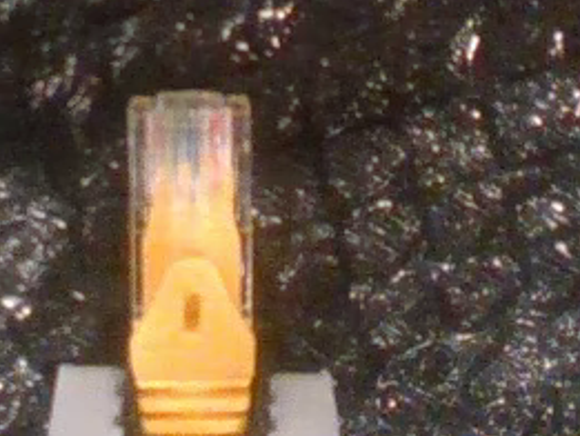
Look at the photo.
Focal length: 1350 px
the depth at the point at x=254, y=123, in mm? 142 millimeters
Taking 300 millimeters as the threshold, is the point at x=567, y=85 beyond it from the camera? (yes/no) no
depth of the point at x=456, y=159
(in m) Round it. 0.14 meters
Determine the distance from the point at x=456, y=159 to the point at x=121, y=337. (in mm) 41 millimeters
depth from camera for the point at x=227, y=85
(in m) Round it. 0.14 meters
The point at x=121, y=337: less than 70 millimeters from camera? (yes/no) no
